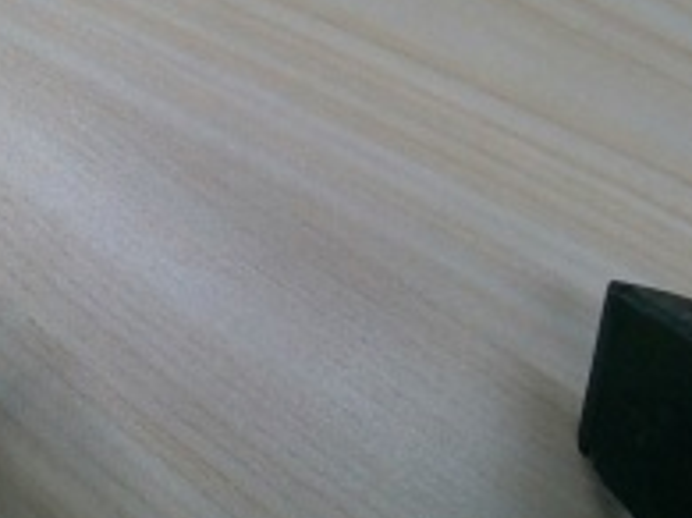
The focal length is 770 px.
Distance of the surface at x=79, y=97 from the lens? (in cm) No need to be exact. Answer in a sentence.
Its depth is about 12 cm.

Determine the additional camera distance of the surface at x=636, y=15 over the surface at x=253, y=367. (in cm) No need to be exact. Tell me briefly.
Roughly 5 cm.

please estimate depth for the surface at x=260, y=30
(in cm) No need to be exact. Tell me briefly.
Depth: 14 cm.

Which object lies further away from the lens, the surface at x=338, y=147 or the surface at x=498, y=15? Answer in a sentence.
The surface at x=498, y=15 sits farther back.

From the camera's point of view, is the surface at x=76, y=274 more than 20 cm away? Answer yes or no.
No.

